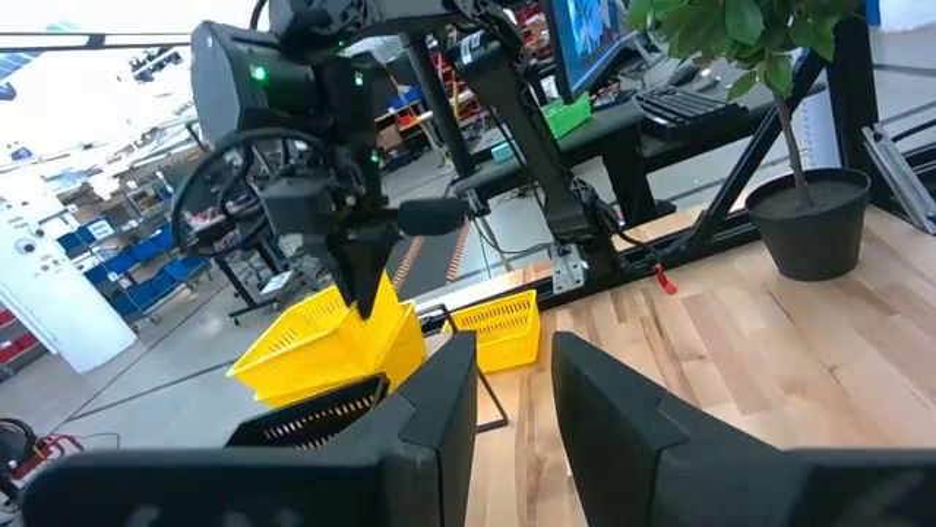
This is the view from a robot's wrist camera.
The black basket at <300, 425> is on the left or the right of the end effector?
Left

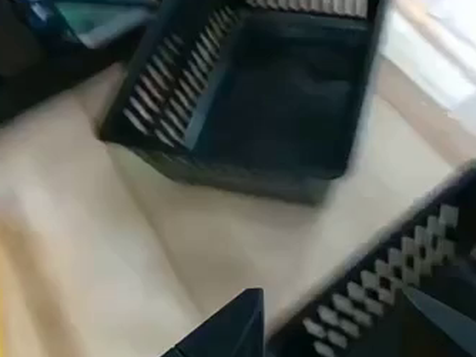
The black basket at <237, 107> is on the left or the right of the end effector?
Left

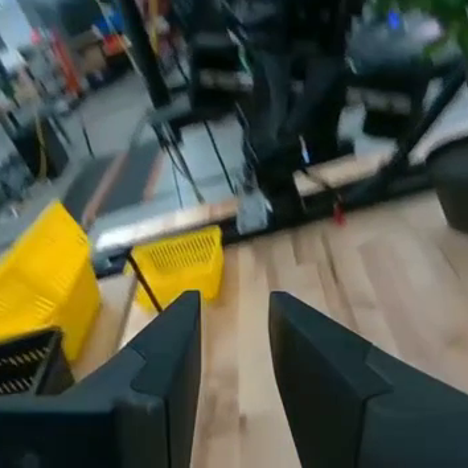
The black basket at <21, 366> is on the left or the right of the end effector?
Left

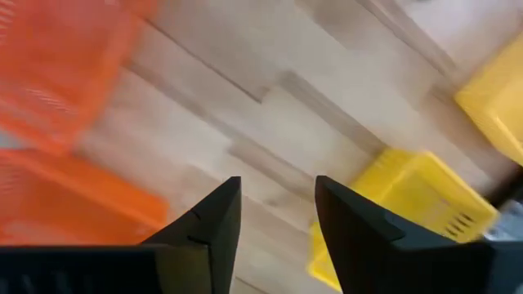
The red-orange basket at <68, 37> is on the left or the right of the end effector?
Left

